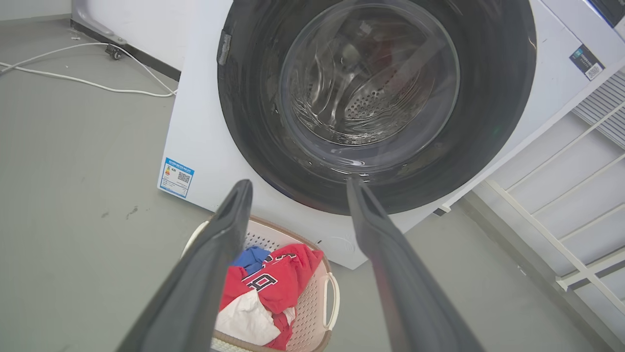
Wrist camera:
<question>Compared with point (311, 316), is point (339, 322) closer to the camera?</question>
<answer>no</answer>
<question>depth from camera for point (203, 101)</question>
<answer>17.9 inches</answer>
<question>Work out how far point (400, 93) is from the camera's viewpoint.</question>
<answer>17.3 inches</answer>
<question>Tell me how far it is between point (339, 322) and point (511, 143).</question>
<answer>22.7 inches</answer>
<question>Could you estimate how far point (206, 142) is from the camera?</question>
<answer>20.0 inches</answer>
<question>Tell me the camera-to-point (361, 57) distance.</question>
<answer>16.3 inches</answer>
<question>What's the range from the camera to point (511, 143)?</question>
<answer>17.3 inches</answer>
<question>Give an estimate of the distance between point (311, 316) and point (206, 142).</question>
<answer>17.0 inches</answer>
